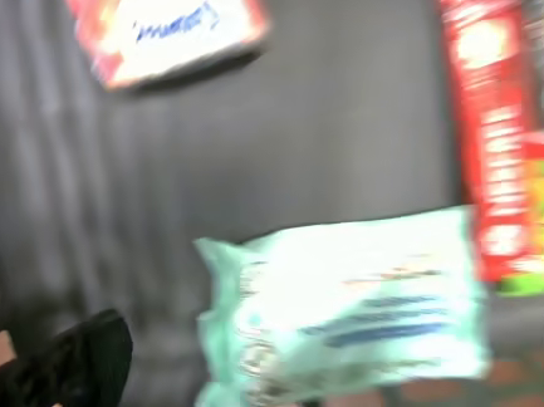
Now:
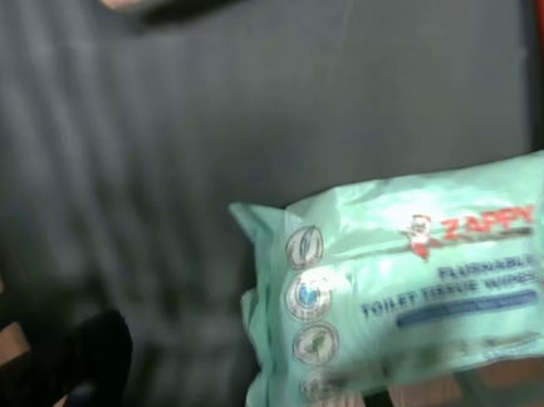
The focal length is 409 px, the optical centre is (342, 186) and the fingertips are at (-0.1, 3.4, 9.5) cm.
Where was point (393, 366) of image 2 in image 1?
[323, 381]
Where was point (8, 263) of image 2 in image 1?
[4, 279]
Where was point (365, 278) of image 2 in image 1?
[303, 306]
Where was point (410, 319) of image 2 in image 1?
[338, 342]
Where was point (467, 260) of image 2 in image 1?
[391, 294]
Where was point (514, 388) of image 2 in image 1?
[425, 404]
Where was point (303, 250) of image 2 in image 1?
[254, 280]
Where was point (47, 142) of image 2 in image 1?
[48, 180]
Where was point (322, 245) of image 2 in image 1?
[270, 277]
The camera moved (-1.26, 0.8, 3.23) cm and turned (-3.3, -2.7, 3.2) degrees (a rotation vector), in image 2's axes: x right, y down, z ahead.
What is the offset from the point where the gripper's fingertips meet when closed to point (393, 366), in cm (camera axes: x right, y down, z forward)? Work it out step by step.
Match in image 1: (323, 381)
Lens distortion: small
With the camera's turn undone = (323, 381) rotated by (3.3, 2.7, -3.2) degrees = (353, 353)
Parallax in x = 353 - 393 = -40 px
Pixels from centre = 353 - 342 = 11 px
Depth = (focal length * move right - pixels from centre * move ahead) / parallax = (409 * (-1.26) - 11 * 3.23) / (-40) = (-515.34 - 35.53) / (-40) = -550.87 / (-40) = 13.8 cm
Right of the camera = (x - centre x) * depth / focal length = (393 - 342) * 13.8 / 409 = 1.7 cm
Down from the camera = (y - centre y) * depth / focal length = (366 - 186) * 13.8 / 409 = 6.1 cm
Offset = (right, down, depth) - fingertips = (1.7, 6.1, 13.8) - (-0.1, 3.4, 9.5) = (1.8, 2.7, 4.3) cm
If I closed now, would that point be between the fingertips? no
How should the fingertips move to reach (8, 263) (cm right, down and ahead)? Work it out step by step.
Match in image 1: (4, 279)
Lens distortion: small
With the camera's turn undone = (4, 279) rotated by (3.3, 2.7, -3.2) degrees = (44, 269)
Parallax in x = 44 - 8 = 36 px
Pixels from centre = 44 - 342 = -298 px
Depth = (focal length * move right - pixels from centre * move ahead) / parallax = (409 * (-1.26) - (-298) * 3.23) / 36 = (-515.34 - (-962.54)) / 36 = 447.2 / 36 = 12.4 cm
Right of the camera: about -10.3 cm
Down from the camera: about 2.3 cm
Offset = (right, down, depth) - fingertips = (-10.3, 2.3, 12.4) - (-0.1, 3.4, 9.5) = (-10.2, -1.1, 2.9) cm
If I closed now, would that point be between the fingertips? no
